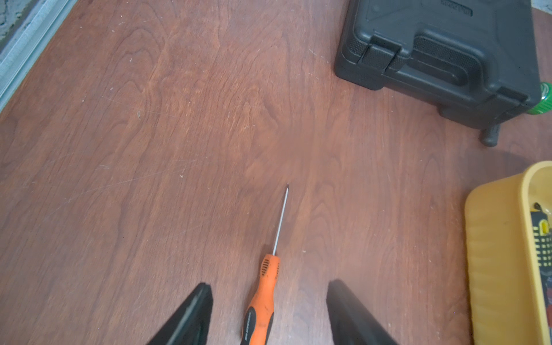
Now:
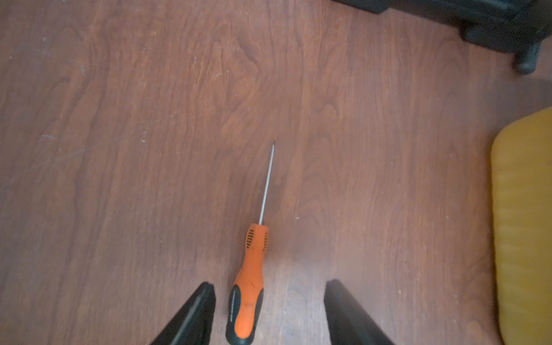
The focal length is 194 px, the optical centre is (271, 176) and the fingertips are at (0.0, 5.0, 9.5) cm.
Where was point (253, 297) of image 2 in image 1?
[266, 319]
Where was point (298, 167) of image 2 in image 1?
[306, 208]
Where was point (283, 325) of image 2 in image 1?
out of view
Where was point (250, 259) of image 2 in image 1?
[265, 285]
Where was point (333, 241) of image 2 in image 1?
[333, 274]
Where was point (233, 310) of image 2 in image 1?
[248, 329]
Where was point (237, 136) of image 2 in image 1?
[258, 178]
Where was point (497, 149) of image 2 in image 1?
[469, 205]
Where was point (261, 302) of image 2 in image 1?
[271, 325]
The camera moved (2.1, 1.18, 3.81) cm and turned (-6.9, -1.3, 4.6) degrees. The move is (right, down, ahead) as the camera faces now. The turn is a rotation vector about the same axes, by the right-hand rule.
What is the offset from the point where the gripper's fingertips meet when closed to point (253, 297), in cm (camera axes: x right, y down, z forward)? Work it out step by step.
In image 1: (266, 319)
Lens distortion: small
With the camera's turn undone = (266, 319) rotated by (6.9, 1.3, -4.6) degrees = (280, 286)
Parallax in x = 280 - 253 = 27 px
Pixels from centre = 280 - 271 = 9 px
Depth = (focal length · move right - pixels from centre · move ahead) / parallax = (194 · 2.1 - 9 · 3.81) / 27 = (407.4 - 34.29) / 27 = 373.11 / 27 = 13.8 cm
Right of the camera ≈ -1.3 cm
Down from the camera ≈ 8.0 cm
Offset = (right, down, depth) - fingertips = (-1.3, 8.0, 13.8) - (0.0, 5.0, 9.5) = (-1.3, 3.0, 4.3) cm
Is that point where the fingertips would close? no
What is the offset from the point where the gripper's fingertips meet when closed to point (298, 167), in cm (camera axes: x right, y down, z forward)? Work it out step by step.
In image 1: (306, 208)
Lens distortion: small
With the camera's turn undone = (306, 208) rotated by (6.9, 1.3, -4.6) degrees = (312, 181)
Parallax in x = 312 - 298 = 14 px
Pixels from centre = 312 - 271 = 41 px
Depth = (focal length · move right - pixels from centre · move ahead) / parallax = (194 · 2.1 - 41 · 3.81) / 14 = (407.4 - 156.21) / 14 = 251.19 / 14 = 17.9 cm
Right of the camera = (x - centre x) · depth / focal length = (298 - 271) · 17.9 / 194 = 2.5 cm
Down from the camera = (y - centre y) · depth / focal length = (167 - 176) · 17.9 / 194 = -0.8 cm
Offset = (right, down, depth) - fingertips = (2.5, -0.8, 17.9) - (0.0, 5.0, 9.5) = (2.5, -5.8, 8.4) cm
Is that point where the fingertips would close? no
